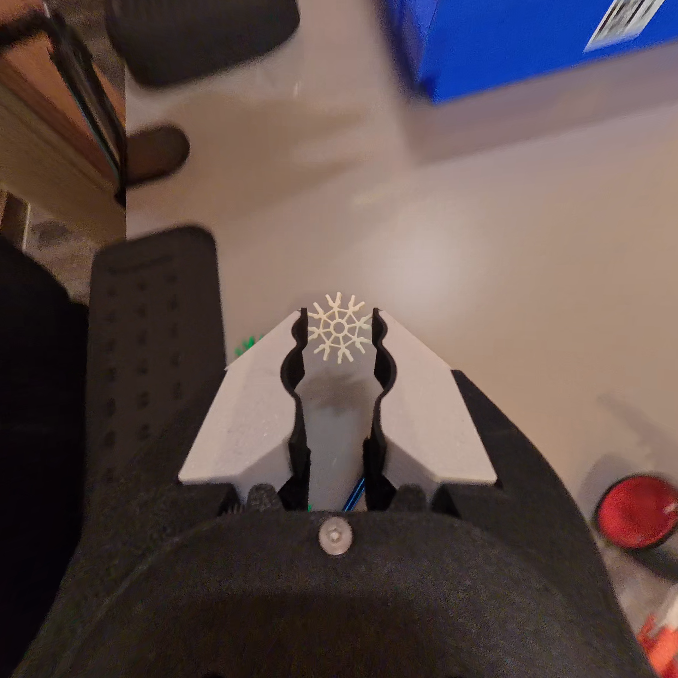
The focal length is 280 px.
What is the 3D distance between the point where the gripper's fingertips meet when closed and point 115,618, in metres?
0.129

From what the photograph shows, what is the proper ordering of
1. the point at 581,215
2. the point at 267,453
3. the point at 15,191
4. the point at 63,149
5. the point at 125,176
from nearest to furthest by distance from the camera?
the point at 267,453, the point at 581,215, the point at 125,176, the point at 63,149, the point at 15,191

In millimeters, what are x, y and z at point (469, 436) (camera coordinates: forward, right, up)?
(72, 33, -25)

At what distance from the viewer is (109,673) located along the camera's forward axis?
0.036m

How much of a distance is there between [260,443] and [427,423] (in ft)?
0.141

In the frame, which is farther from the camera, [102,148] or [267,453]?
[102,148]

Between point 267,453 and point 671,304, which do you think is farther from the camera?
point 671,304

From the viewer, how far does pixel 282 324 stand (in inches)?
4.57

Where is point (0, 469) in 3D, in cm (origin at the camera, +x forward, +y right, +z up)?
(15.7, -18.6, -7.2)

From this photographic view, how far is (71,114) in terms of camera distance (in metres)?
0.376

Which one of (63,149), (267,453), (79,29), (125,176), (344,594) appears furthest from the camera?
(79,29)

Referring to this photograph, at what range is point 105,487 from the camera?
17.9 cm

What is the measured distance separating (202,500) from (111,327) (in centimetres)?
20.9

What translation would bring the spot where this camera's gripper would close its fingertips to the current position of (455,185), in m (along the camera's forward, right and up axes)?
(0.072, 0.091, 0.106)

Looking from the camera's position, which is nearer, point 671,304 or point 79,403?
point 671,304

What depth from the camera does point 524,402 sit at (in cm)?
18.1

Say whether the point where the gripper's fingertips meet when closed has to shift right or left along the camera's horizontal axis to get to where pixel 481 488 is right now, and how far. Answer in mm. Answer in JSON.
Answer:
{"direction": "right", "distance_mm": 30}

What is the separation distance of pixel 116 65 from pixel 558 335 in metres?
2.851

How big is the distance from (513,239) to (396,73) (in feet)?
0.627

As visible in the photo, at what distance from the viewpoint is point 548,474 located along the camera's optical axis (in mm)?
64

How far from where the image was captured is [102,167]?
0.435 meters

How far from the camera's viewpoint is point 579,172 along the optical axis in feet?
0.699

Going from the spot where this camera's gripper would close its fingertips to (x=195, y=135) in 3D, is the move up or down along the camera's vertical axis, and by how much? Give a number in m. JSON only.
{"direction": "up", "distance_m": 0.179}

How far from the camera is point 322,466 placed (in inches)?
7.35

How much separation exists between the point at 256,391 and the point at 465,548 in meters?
0.061

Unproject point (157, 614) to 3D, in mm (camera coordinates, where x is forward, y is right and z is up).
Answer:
(41, -26, -40)

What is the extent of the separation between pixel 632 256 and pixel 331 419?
233 millimetres
